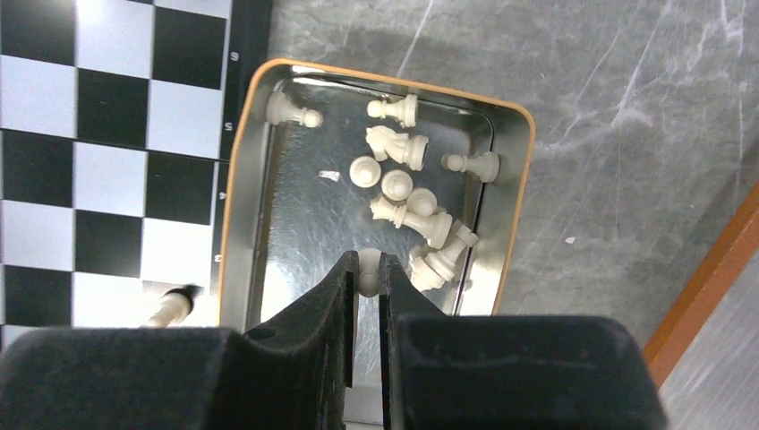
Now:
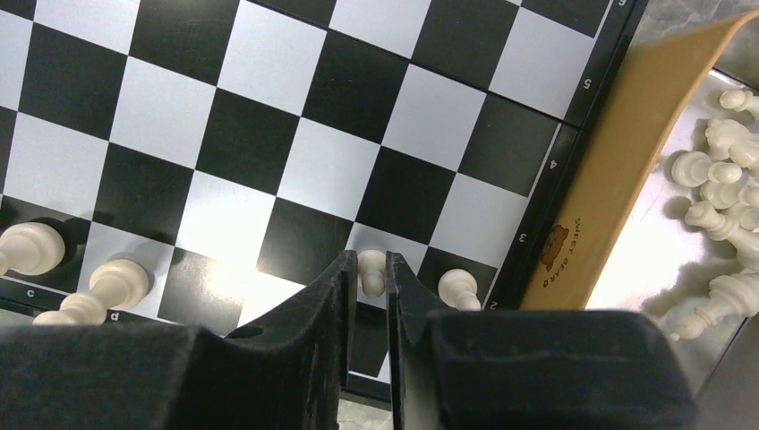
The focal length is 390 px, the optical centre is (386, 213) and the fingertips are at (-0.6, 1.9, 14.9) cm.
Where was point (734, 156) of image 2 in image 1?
[392, 155]
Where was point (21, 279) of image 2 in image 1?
out of view
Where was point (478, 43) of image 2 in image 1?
[126, 115]
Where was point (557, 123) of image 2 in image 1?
[214, 162]
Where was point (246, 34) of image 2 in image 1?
out of view
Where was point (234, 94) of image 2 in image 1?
out of view
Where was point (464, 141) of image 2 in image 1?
[142, 192]
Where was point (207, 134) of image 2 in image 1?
out of view
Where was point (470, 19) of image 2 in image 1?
[113, 98]
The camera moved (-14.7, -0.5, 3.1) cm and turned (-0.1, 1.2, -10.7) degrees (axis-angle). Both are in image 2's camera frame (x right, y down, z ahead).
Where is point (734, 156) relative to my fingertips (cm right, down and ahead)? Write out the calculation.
Same point in image 1: (392, 155)
Lens distortion: small
With the camera's turn undone = (392, 155) rotated by (0.1, -1.2, 10.7) degrees = (395, 156)
Disparity in x = 395 − 734 = -339 px
Pixels from centre = 395 − 386 = 9 px
Depth = (focal length × move right − pixels from centre × move ahead) / disparity = (390 × (-14.7) − 9 × 3.1) / (-339) = (-5733 − 27.9) / (-339) = -5760.9 / (-339) = 17.0 cm
Right of the camera ≈ 15.4 cm
Down from the camera ≈ -2.5 cm
Offset = (right, down, depth) − fingertips = (15.4, -2.5, 17.0) − (-0.6, 1.9, 14.9) = (16.0, -4.4, 2.1) cm
If I closed now, would that point be between the fingertips? no
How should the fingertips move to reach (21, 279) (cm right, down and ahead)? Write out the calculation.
Same point in image 1: out of view, so can't triangulate
Depth by eye ≈ 14.9 cm
Right of the camera ≈ -14.2 cm
Down from the camera ≈ 2.5 cm
Offset = (right, down, depth) − fingertips = (-14.2, 2.5, 14.9) − (-0.6, 1.9, 14.9) = (-13.6, 0.6, 0.0) cm
If I closed now, would that point be between the fingertips? no
